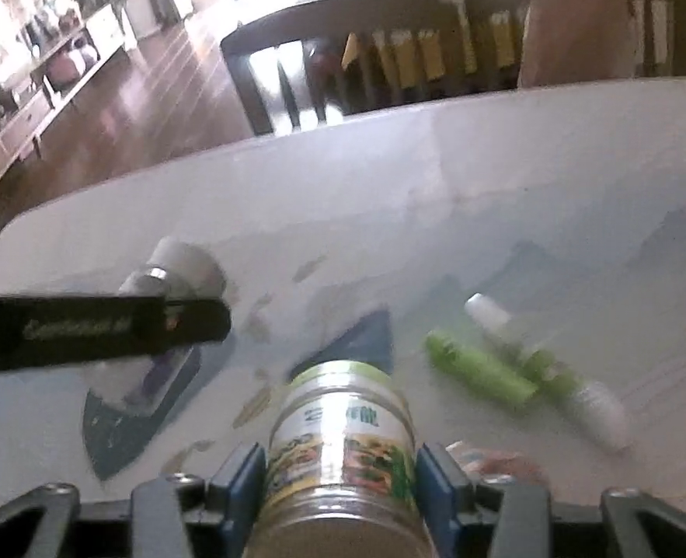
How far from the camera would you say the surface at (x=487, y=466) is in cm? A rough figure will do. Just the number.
27
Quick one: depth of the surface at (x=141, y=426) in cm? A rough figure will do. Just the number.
37
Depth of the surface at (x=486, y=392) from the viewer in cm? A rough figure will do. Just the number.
31
